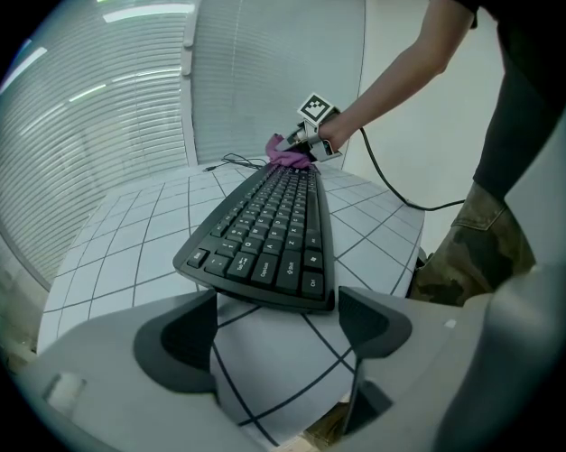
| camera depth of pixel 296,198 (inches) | 6 |
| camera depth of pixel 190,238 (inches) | 5 |
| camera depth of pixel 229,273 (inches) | 4 |
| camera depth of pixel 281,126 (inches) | 23 |
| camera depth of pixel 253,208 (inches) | 6 |
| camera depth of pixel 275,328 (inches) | 4 |
